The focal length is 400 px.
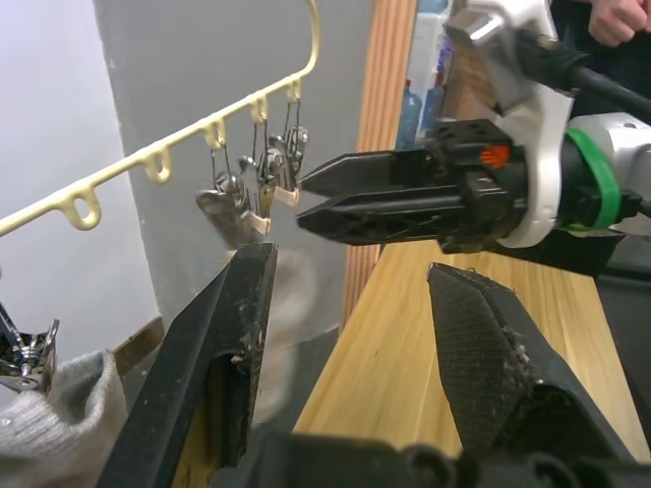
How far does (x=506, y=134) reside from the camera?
171 mm

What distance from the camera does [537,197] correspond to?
0.16 m

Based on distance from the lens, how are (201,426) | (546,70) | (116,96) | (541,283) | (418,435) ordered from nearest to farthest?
1. (201,426)
2. (546,70)
3. (418,435)
4. (541,283)
5. (116,96)

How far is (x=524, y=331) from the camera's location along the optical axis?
0.07 meters

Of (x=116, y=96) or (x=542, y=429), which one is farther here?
(x=116, y=96)

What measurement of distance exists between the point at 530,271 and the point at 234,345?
0.61 metres

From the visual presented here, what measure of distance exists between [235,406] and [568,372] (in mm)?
55

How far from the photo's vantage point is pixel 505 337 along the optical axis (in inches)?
2.70

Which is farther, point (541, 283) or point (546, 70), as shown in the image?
point (541, 283)

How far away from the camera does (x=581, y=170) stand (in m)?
0.18

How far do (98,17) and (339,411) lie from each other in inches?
34.11

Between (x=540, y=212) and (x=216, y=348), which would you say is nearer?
(x=216, y=348)

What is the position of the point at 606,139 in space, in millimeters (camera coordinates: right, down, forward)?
(131, -49, 182)

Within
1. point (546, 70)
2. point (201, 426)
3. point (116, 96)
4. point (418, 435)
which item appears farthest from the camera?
point (116, 96)

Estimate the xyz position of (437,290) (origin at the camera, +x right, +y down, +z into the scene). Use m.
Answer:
(0.029, 0.011, 0.101)

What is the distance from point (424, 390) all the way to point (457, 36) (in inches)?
12.77

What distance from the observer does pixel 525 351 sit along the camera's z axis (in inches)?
2.56

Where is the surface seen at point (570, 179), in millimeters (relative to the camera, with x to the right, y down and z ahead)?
(109, -30, 175)

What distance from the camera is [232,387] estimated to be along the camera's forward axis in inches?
2.51

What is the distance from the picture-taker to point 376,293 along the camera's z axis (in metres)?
0.51

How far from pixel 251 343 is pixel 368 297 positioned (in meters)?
0.44

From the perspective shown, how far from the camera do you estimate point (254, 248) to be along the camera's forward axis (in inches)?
3.49

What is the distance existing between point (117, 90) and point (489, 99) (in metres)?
0.87
